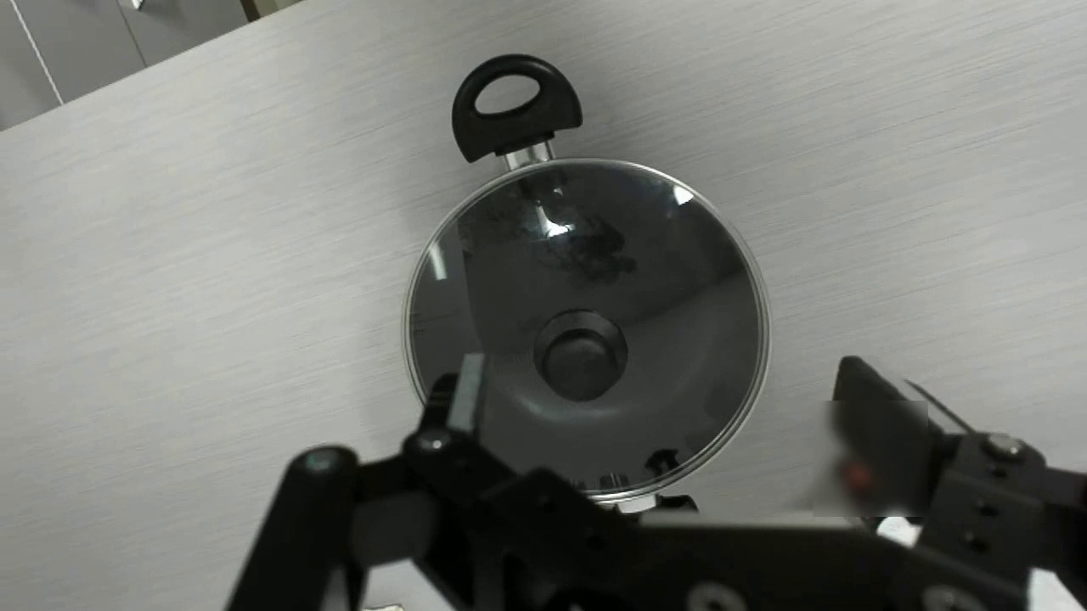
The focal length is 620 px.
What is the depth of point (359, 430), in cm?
60.1
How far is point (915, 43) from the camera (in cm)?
45.7
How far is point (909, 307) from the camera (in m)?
0.509
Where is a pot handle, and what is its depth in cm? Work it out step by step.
Location: (504, 132)
Edges: (452, 122), (569, 82)
Size in pixels = sqrt((569 - 452)**2 + (122 - 82)**2) = 124 px
Real size ~ 8.0 cm
Distance from the camera = focal length * real size / size in pixels = 620 * 8.0 / 124 = 40.0 cm
